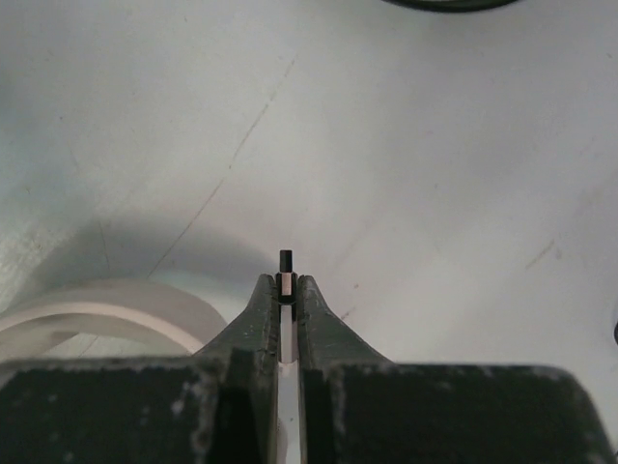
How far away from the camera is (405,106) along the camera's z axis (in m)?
0.228

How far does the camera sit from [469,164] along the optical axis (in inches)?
9.80

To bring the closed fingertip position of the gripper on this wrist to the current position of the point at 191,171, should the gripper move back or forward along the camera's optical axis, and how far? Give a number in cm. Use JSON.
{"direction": "forward", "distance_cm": 6.6}

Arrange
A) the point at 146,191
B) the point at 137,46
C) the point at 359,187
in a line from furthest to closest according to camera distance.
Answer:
the point at 359,187 → the point at 146,191 → the point at 137,46

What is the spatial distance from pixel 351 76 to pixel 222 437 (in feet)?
0.670

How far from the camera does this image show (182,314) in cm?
20.4

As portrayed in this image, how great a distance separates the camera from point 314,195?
9.24 inches

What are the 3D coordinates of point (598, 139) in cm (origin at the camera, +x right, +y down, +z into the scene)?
(17.8, -5.7, 26.2)

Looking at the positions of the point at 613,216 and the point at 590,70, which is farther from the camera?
the point at 613,216

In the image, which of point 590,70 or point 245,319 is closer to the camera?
point 245,319

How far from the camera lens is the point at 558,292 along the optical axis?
30.0 centimetres

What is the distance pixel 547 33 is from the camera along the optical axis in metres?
0.231

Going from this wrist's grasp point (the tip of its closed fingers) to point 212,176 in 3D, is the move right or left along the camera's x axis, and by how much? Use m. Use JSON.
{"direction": "left", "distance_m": 0.044}

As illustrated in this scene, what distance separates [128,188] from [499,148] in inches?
8.31

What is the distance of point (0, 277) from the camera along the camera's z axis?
213 millimetres

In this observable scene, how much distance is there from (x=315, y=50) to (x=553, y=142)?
0.157 meters

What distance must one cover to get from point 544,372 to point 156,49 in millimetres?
206

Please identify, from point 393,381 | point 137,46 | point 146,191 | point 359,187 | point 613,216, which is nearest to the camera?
point 393,381

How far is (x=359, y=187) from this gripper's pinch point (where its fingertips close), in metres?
0.106

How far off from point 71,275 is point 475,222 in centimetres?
24.0

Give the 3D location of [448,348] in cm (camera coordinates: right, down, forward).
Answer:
(9.8, 8.2, 29.7)

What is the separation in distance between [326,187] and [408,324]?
114 millimetres

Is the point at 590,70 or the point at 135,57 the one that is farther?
the point at 590,70

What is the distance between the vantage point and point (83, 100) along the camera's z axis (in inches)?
7.57

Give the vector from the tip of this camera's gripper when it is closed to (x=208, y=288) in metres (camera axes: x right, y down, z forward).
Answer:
(-0.052, 0.015, 0.092)

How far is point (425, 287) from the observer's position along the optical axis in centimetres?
27.4

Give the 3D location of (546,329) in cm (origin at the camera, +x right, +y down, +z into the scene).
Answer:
(17.4, 7.1, 31.1)
